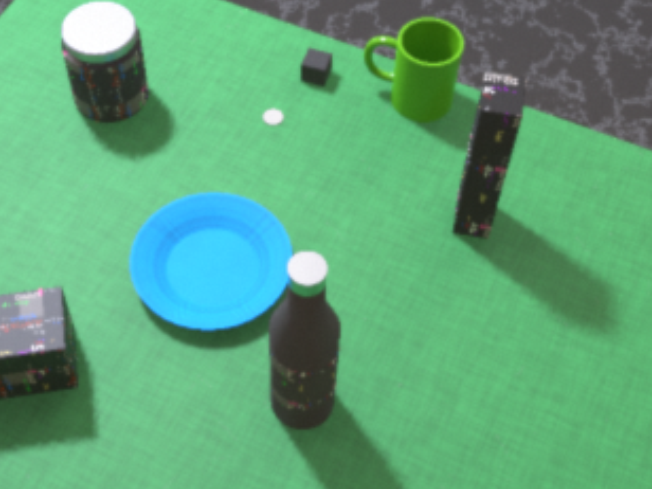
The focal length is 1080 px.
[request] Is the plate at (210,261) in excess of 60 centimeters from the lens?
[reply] Yes
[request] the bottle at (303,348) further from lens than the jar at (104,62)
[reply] No
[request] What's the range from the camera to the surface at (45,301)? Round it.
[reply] 98 centimeters from the camera.
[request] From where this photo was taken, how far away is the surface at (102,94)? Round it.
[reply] That's 115 centimeters.
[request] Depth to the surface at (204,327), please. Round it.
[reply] It's 103 centimeters away.
